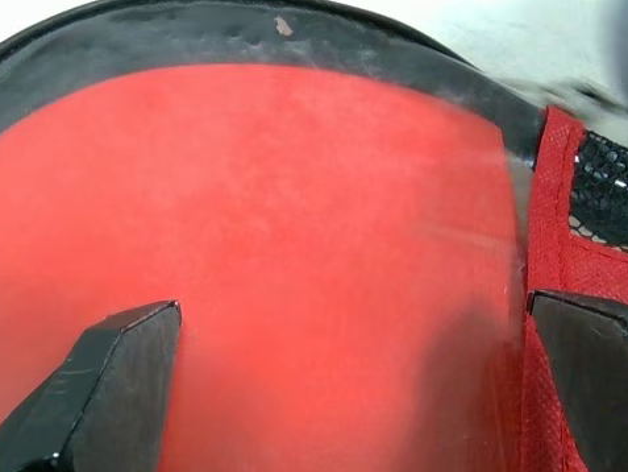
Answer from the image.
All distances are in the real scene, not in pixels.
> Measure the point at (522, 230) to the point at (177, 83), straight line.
0.100 metres
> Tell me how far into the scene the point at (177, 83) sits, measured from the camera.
0.145 metres
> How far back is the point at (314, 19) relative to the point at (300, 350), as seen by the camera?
0.055 metres
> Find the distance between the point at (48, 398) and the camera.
0.064 metres
